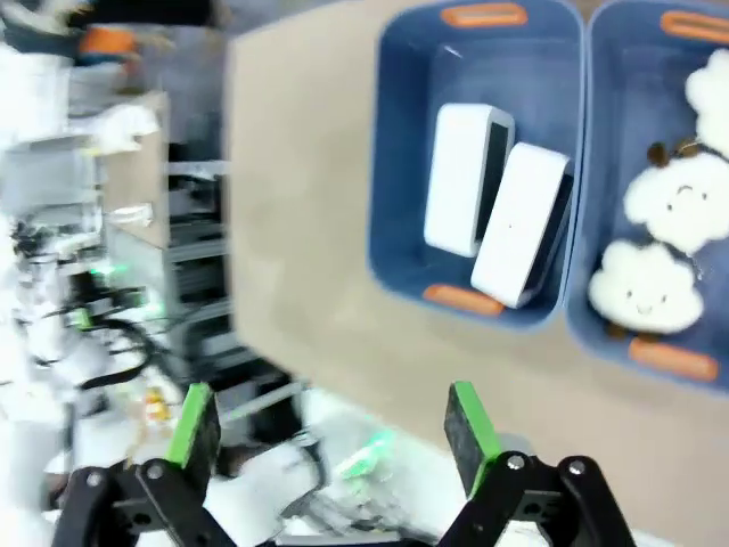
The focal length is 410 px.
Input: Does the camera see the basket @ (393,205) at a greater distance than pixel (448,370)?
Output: nope
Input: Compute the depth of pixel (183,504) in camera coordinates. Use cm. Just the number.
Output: 8.3
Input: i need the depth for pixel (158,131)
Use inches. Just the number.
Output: 54.1
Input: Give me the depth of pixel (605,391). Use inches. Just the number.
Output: 14.2
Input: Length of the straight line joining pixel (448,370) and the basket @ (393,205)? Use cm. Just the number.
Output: 21.2
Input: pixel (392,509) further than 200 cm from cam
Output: nope
